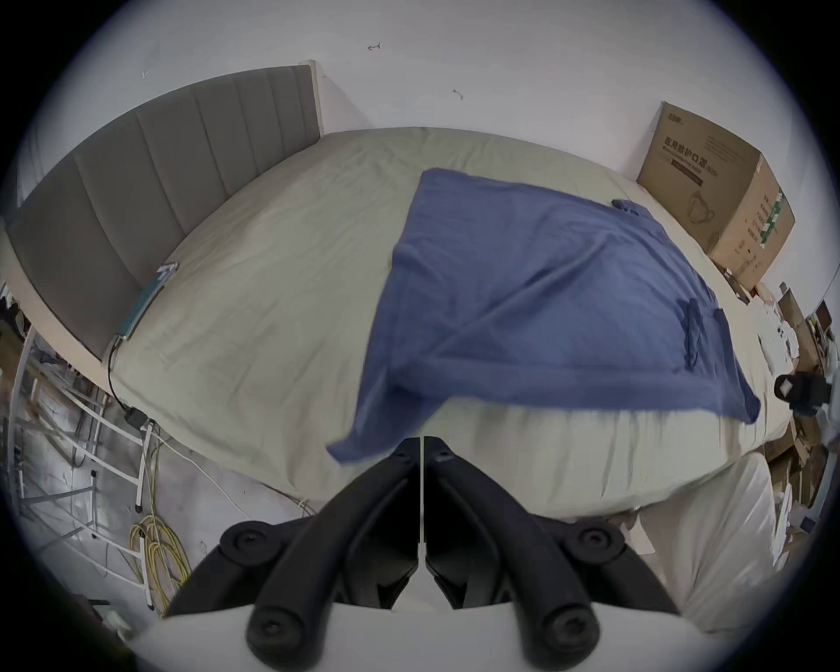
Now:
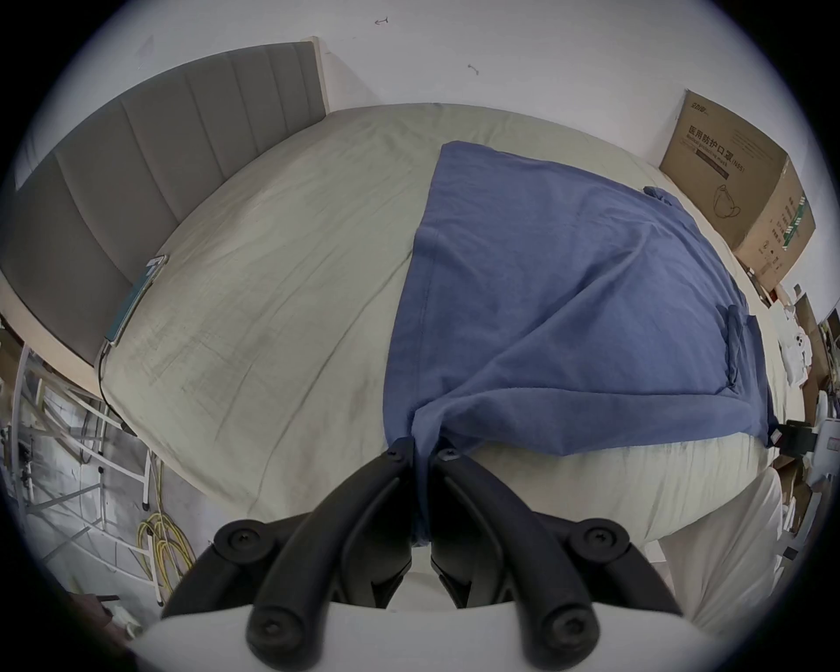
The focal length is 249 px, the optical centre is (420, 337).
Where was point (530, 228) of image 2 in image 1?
[490, 242]
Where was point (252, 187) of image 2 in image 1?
[255, 206]
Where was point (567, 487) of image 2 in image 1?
[512, 439]
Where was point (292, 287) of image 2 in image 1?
[294, 290]
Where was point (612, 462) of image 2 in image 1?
[556, 424]
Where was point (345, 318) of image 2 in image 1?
[337, 312]
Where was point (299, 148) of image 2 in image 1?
[297, 172]
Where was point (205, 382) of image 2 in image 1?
[219, 362]
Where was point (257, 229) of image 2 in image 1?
[262, 243]
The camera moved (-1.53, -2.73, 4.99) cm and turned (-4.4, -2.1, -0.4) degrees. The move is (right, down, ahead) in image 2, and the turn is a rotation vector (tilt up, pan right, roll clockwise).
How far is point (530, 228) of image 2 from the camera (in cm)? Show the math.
Same point in image 1: (490, 242)
Lens distortion: too large to triangulate
Depth by eye ~ 22.9 cm
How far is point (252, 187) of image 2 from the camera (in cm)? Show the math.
Same point in image 1: (255, 206)
Lens distortion: too large to triangulate
Depth by eye ~ 32.6 cm
